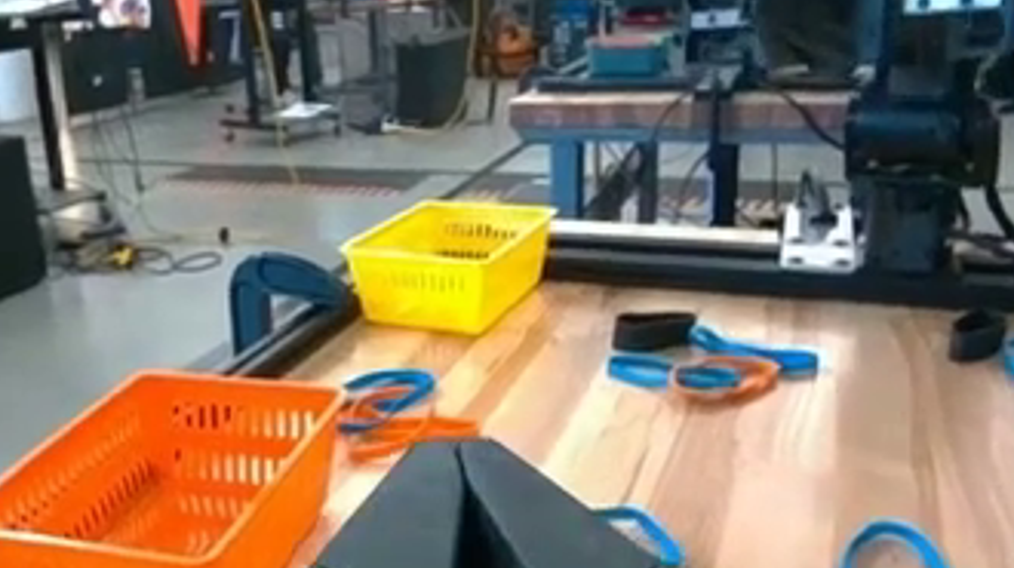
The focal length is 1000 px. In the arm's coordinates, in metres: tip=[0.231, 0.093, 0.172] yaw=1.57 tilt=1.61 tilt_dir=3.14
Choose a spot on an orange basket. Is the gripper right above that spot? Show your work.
Orange basket: pixel (96, 566)
Going straight down, the gripper lands: below the image
Error right in the image ≈ -0.123 m
Error up in the image ≈ 0.219 m
Image right, in the arm's axes = (cos(yaw), sin(yaw)) = (cos(1.57), sin(1.57)) = (0.001, 1.000)
Image up, in the arm's axes = (-sin(yaw), cos(yaw)) = (-1.000, 0.001)
Move = error right × image right + error up × image up = -0.123 × (0.001, 1.000) + 0.219 × (-1.000, 0.001) = (-0.219, -0.123) m
Goal = tip + move = (0.231, 0.093) + (-0.219, -0.123) = (0.012, -0.030) m
Distance to move = √((-0.219)² + (-0.123)²) = 0.251 m
Lined up (within 0.02 m)? 0.251 ≥ 0.02, so no
